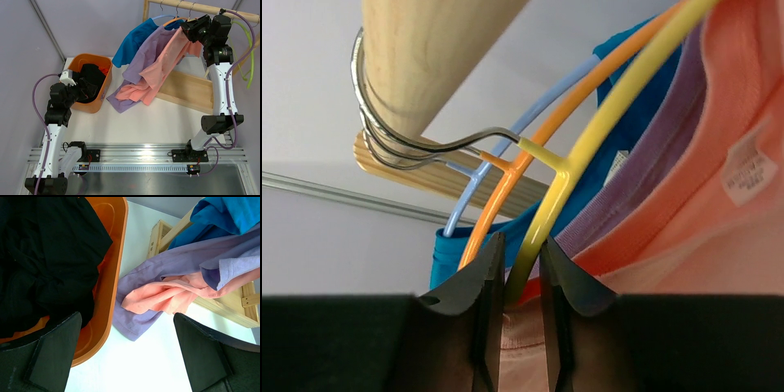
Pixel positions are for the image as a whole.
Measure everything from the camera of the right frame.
**Question:** If I'm looking through this camera, how far away is the salmon collar at 719,229?
**Answer:** The camera is 5.9 inches from the salmon collar at 719,229.

**Question:** Say whether the spot at 622,284 is located less than 8 inches from the camera that shot this. Answer yes or no.
**Answer:** Yes

**Question:** Is it more than 60 inches from the camera to the spot at 293,178? Answer yes or no.
**Answer:** No

**Question:** Under 8 inches from the camera, the spot at 718,178? Answer yes or no.
**Answer:** Yes

**Question:** So how far away from us is the spot at 309,98 in this picture?
**Answer:** 20.4 inches.

**Question:** the spot at 704,243 or the spot at 404,258 nearer to camera
**Answer:** It's the spot at 704,243.

**Question:** Is the spot at 578,282 more distant from the camera than 2 inches? Answer yes or no.
**Answer:** Yes

**Question:** If you stretched a string from the salmon collar at 719,229 straight to the spot at 404,258, how long would it be?
**Answer:** Looks like 34.2 inches.

